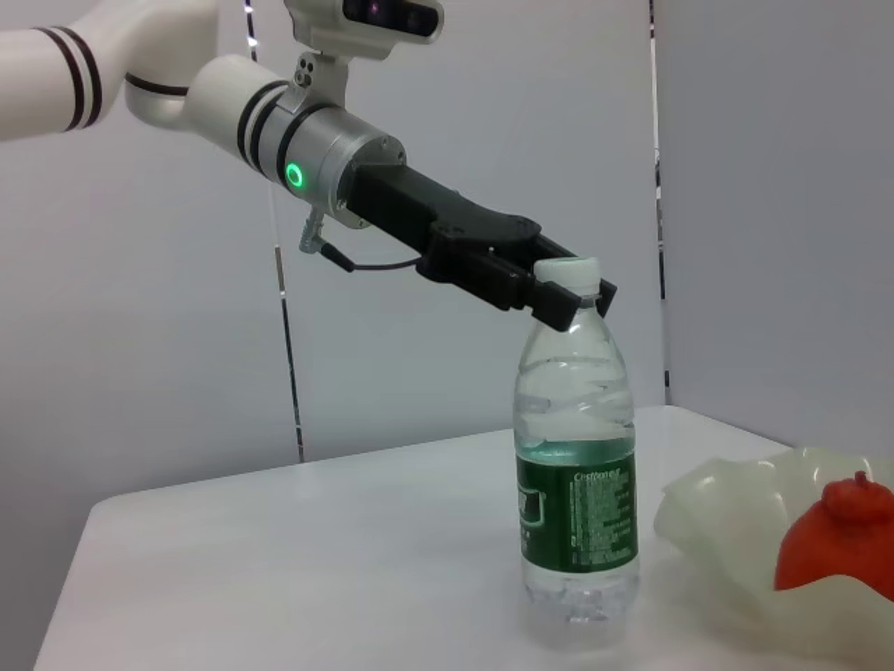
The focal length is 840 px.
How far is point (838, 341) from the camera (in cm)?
68.3
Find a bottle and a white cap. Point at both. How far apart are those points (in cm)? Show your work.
Bottle: pixel (576, 464), depth ≈ 42.3 cm
White cap: pixel (579, 276), depth ≈ 42.5 cm
Difference in the image plane ≈ 9.5 cm
Depth difference = 42.5 - 42.3 = 0.2 cm
Distance = √(difference in the image plane² + depth difference²) = √(9.5² + 0.2²) = 9.5 cm
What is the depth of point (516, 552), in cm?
57.4
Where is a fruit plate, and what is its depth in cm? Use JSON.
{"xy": [728, 513], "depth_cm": 52.7}
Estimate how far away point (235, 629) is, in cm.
49.9
